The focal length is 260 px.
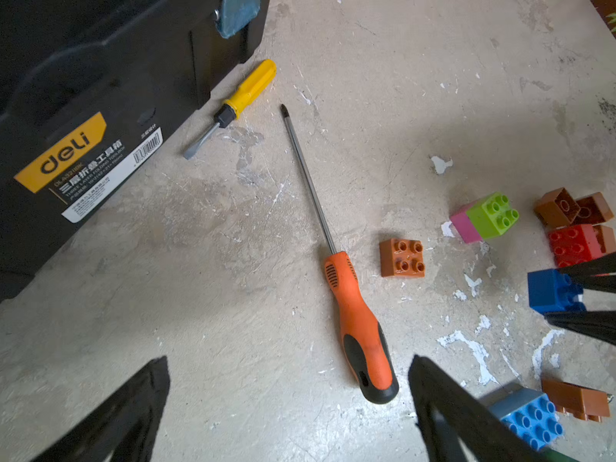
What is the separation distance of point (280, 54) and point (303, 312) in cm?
25.1

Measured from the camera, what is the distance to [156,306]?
186 millimetres

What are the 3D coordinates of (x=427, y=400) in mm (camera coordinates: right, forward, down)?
(39, 88, 52)

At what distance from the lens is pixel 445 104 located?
33.6cm

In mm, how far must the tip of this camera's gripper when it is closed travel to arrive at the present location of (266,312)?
117

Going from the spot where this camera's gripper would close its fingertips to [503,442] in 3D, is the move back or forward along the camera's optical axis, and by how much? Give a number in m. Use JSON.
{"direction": "back", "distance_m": 0.033}

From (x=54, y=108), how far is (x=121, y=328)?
13.7 cm

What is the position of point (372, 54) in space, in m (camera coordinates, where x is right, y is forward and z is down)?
(0.077, 0.318, -0.203)

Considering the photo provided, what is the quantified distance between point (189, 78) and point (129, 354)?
0.191 m

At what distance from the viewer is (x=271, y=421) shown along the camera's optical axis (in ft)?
0.631

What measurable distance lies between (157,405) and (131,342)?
11.8 centimetres

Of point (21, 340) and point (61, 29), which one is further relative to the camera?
point (21, 340)

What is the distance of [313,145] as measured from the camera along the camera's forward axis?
261 mm

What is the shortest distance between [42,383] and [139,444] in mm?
145

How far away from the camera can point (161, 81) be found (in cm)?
16.0

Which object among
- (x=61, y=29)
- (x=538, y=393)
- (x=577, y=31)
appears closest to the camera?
(x=61, y=29)

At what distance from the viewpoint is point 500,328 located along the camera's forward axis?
0.910 feet

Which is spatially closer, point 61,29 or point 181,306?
point 61,29

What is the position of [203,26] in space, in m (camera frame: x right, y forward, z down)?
(-0.068, 0.162, -0.125)

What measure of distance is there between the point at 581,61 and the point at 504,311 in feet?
1.545

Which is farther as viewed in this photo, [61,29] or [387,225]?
[387,225]

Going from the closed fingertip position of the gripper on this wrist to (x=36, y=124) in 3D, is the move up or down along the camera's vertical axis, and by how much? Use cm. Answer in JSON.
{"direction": "up", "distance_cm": 9.0}

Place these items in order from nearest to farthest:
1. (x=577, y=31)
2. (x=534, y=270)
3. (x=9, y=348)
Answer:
(x=9, y=348) → (x=534, y=270) → (x=577, y=31)

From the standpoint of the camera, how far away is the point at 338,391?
0.698 feet

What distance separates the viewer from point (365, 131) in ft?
0.937

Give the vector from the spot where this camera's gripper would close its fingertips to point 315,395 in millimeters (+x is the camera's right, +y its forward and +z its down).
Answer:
(11, 110, 72)

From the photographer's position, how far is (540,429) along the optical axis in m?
0.238
